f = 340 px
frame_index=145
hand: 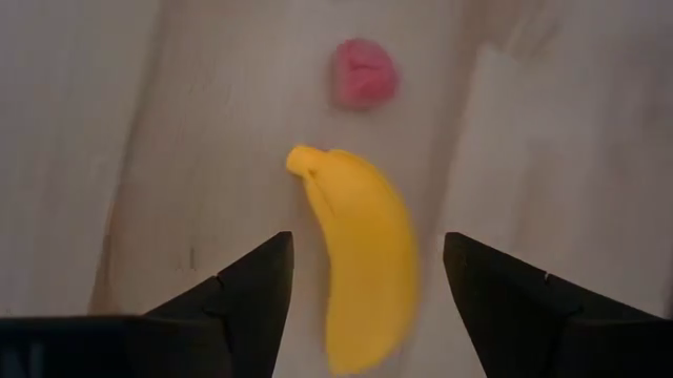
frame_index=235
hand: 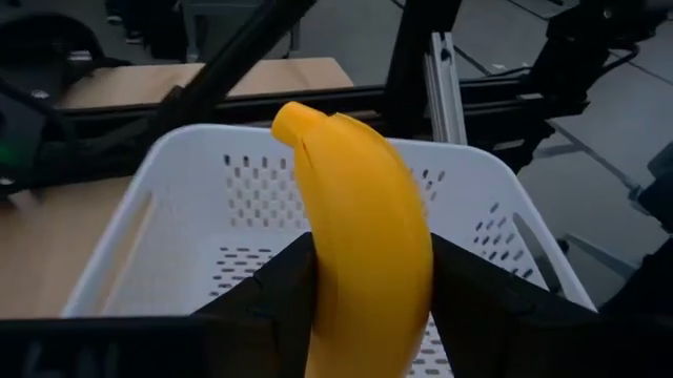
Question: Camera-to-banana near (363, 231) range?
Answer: About 8.4 cm.

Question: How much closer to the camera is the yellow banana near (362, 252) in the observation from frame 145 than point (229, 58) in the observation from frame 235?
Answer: 10.0 cm.

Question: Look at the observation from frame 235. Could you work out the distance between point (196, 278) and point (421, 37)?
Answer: About 24.7 cm.

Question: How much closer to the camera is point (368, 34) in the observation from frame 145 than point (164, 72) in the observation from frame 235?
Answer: 22.9 cm.

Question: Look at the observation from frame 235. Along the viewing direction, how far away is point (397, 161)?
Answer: About 9.1 cm.

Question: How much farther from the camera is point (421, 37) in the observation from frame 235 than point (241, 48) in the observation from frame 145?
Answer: 13.9 cm.

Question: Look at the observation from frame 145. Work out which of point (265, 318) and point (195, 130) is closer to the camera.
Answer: Point (265, 318).

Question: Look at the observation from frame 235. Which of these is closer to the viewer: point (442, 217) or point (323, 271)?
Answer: Point (323, 271).

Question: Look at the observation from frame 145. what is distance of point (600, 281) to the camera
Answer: About 20.5 cm.

